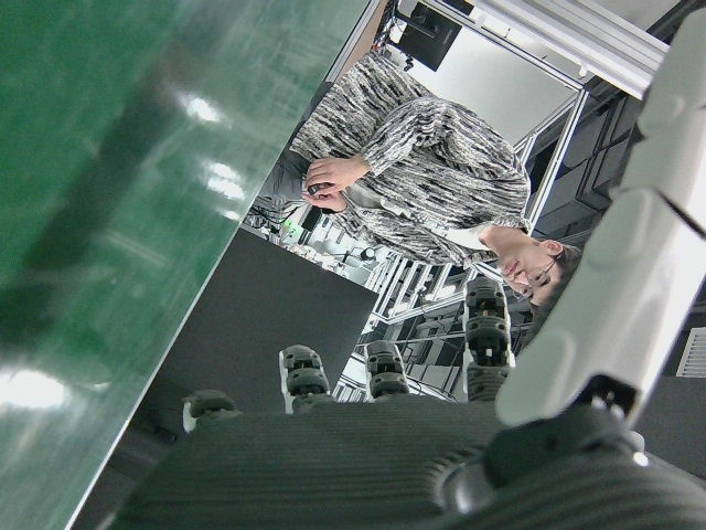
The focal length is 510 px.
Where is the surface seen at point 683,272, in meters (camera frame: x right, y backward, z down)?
(0.060, -0.094, 0.001)

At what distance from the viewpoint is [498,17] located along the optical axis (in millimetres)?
574

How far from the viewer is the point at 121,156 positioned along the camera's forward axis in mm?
138

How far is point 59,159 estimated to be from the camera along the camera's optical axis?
0.393 feet

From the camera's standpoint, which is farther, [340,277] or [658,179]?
[340,277]

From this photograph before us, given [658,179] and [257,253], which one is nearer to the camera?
[658,179]

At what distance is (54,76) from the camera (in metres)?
0.111

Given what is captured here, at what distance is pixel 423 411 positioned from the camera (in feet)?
0.349

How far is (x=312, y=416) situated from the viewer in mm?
103

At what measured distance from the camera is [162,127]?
0.148 meters

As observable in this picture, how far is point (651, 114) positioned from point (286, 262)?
0.521 meters

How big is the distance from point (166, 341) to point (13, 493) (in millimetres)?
89

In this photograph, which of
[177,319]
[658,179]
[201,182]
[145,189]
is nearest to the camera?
[658,179]

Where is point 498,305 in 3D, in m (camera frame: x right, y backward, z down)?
(0.068, -0.241, 0.017)

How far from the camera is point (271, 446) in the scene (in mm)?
95

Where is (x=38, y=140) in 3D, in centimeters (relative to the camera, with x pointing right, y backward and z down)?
(-7.1, -11.4, -2.9)

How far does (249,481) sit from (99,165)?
0.090 meters

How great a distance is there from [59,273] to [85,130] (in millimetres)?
41

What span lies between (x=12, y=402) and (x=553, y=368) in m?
0.148

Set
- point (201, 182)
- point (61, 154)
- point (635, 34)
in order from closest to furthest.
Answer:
point (61, 154) < point (201, 182) < point (635, 34)

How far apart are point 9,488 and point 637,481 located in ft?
0.631

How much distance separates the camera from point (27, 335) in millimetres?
139

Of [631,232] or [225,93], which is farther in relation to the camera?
[225,93]
